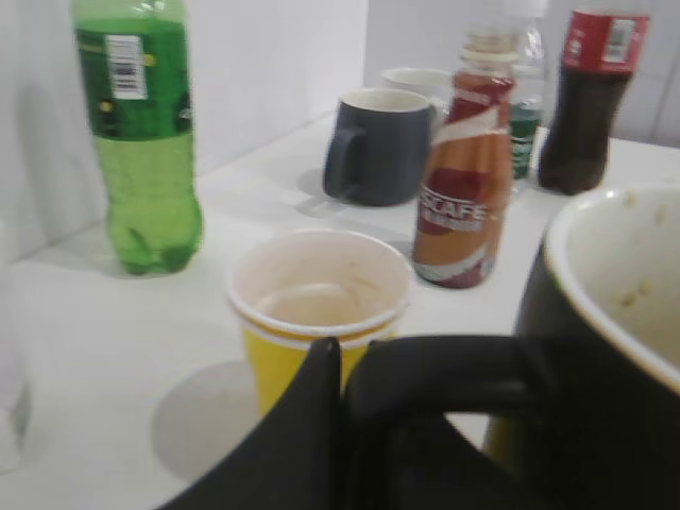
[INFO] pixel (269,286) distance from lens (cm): 22.8
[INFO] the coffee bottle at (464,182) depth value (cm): 30.9
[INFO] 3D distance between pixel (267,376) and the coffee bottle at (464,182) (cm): 17.3
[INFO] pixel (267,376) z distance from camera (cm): 19.7
